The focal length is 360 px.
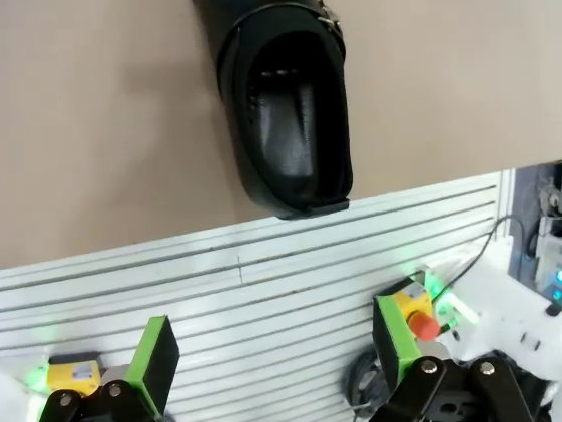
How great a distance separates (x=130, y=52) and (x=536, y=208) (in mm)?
2346

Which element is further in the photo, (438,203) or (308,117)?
(438,203)

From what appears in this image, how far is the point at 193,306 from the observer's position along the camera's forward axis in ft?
1.492

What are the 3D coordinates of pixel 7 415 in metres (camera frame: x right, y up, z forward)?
(-0.358, -0.271, 0.325)

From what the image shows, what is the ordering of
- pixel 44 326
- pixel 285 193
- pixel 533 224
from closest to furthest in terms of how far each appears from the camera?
pixel 285 193
pixel 44 326
pixel 533 224

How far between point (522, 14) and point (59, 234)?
0.548 meters

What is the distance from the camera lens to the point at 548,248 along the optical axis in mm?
1965

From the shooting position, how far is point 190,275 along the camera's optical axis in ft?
1.445

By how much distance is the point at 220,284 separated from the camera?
1.504ft

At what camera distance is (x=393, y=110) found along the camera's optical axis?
1.018 feet

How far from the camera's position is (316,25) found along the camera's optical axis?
17.5 centimetres

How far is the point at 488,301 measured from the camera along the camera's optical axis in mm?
518

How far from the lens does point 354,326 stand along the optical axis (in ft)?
1.839

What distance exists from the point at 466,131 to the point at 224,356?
1.419 feet

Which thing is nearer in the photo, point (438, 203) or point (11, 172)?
point (11, 172)

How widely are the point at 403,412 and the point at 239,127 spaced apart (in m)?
0.153

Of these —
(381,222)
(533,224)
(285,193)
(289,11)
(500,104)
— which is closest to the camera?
(289,11)

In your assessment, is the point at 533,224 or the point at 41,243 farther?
the point at 533,224

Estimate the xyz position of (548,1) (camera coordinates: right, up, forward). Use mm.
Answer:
(377, 290, 345)

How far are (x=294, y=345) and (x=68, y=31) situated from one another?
497 millimetres

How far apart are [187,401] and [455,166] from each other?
0.498 m

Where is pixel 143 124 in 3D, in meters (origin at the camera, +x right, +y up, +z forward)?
(-0.099, 0.062, 0.245)

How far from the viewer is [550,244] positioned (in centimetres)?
194.9
